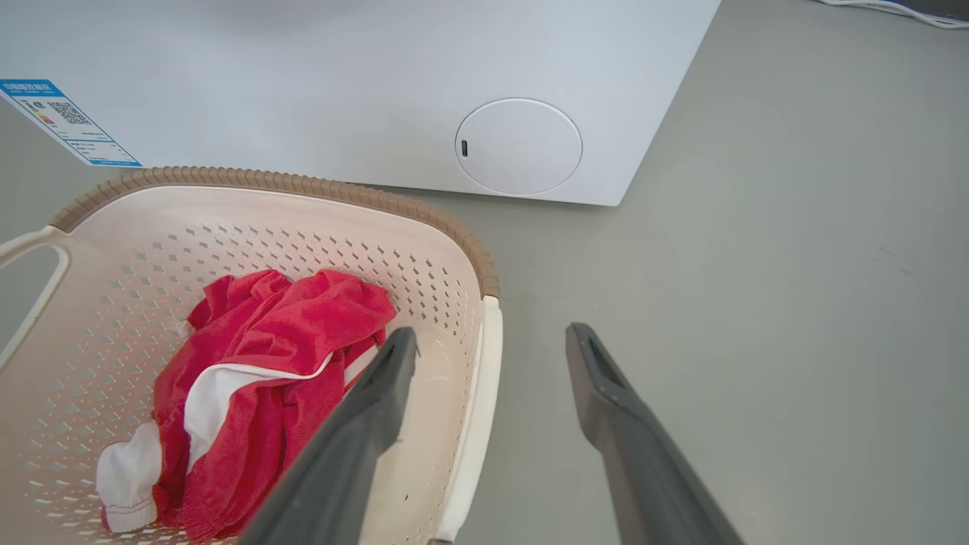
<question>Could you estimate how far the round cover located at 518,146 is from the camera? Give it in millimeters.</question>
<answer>289</answer>
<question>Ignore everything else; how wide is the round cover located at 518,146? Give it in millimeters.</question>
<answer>100</answer>
